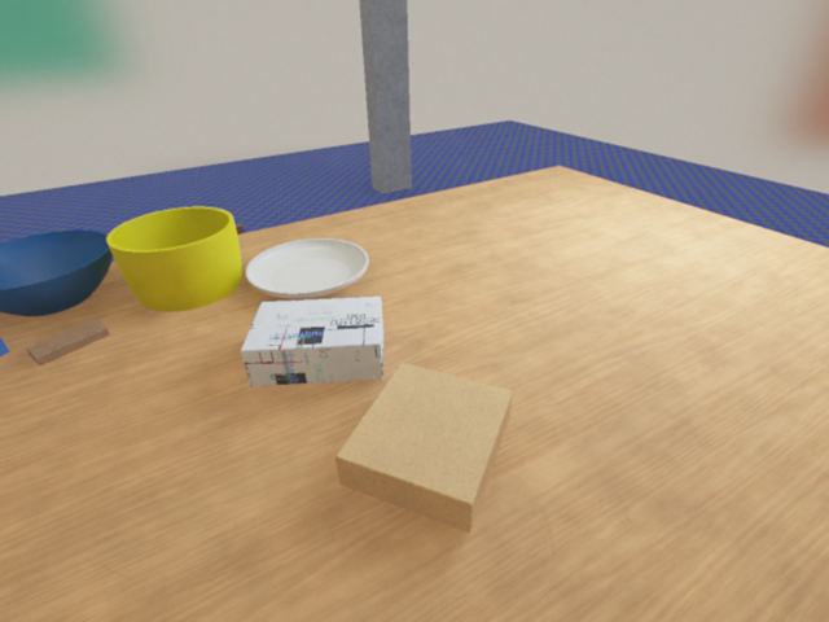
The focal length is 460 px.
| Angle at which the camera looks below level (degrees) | 33 degrees |
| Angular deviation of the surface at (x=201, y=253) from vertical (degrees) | 1 degree |
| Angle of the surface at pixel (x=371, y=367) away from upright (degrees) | 0 degrees |
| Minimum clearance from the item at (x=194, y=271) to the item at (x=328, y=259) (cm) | 0.8 centimeters |
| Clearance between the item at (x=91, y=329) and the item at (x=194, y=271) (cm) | 5.2 centimeters |
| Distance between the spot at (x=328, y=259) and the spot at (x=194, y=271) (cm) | 19.5 centimeters |
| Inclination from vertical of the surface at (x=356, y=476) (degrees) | 0 degrees |
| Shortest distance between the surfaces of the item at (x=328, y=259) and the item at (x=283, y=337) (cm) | 5.8 centimeters |
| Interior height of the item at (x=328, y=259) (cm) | 2.0 centimeters |
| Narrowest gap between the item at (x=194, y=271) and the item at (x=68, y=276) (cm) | 1.3 centimeters |
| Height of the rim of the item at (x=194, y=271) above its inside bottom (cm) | 8.2 centimeters |
